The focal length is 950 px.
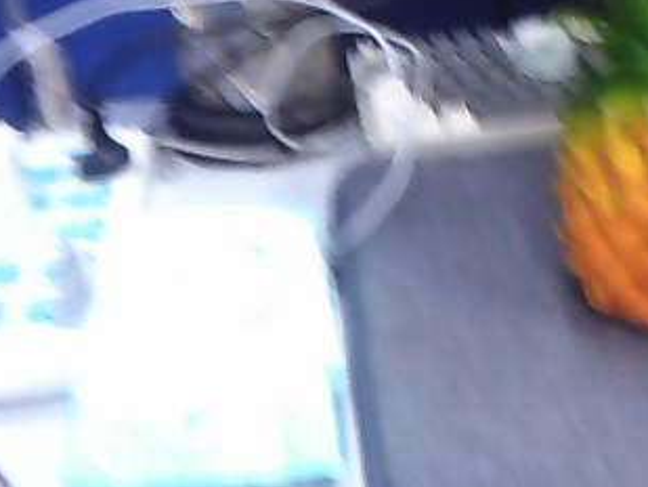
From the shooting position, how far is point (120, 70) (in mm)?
799

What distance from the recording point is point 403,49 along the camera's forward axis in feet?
2.454

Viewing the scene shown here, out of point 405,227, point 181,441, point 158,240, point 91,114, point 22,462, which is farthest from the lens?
point 91,114

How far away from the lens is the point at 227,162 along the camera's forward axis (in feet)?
2.373

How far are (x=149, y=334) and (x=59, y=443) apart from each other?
0.247ft

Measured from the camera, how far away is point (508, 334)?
0.474m

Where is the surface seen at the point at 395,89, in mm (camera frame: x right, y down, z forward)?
(54, -116, 710)

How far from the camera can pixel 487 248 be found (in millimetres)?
543

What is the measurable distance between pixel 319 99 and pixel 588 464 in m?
0.398

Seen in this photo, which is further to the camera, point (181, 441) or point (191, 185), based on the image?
point (191, 185)

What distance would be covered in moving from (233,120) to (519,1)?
279 millimetres

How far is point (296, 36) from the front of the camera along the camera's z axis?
686 mm

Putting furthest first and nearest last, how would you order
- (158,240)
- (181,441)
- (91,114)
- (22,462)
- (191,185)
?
(191,185) → (91,114) → (158,240) → (22,462) → (181,441)

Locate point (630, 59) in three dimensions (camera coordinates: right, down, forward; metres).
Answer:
(0.141, -0.084, 0.431)

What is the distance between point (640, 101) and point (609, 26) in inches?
1.53

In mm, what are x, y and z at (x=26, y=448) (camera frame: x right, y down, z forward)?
(-143, 98, 470)

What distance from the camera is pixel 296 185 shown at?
0.683 metres

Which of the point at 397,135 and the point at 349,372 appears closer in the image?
the point at 349,372

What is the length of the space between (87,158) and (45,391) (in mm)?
202

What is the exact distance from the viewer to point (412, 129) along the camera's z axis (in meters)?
0.672

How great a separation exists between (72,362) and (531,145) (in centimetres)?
33.8

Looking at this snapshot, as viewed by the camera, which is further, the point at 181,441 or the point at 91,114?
the point at 91,114

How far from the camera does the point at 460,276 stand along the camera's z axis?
52.2 cm
